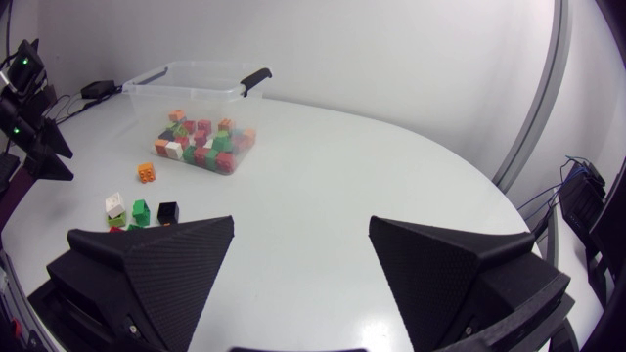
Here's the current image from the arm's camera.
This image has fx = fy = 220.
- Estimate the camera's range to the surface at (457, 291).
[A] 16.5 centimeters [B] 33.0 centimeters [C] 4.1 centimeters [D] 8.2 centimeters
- [C]
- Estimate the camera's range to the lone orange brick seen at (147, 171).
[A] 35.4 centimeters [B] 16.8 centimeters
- [A]
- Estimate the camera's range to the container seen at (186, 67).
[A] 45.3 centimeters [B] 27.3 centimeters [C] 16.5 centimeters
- [A]
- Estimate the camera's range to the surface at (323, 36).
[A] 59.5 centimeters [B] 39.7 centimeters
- [A]
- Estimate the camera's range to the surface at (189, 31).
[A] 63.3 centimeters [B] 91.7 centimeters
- [A]
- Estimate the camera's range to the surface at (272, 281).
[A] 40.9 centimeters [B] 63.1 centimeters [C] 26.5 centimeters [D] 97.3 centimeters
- [C]
